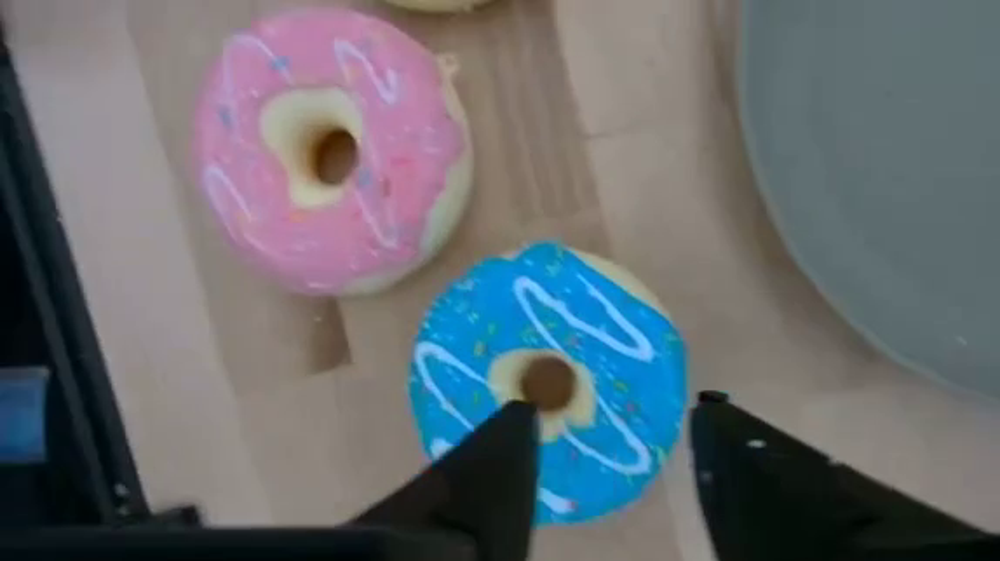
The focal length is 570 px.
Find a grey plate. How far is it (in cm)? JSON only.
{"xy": [931, 105], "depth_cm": 16.4}
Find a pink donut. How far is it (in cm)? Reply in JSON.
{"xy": [323, 77], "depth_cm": 15.3}
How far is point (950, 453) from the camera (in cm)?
17.6
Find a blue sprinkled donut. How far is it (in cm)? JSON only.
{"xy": [535, 305], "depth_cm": 15.6}
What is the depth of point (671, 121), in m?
0.173
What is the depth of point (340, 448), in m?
0.194
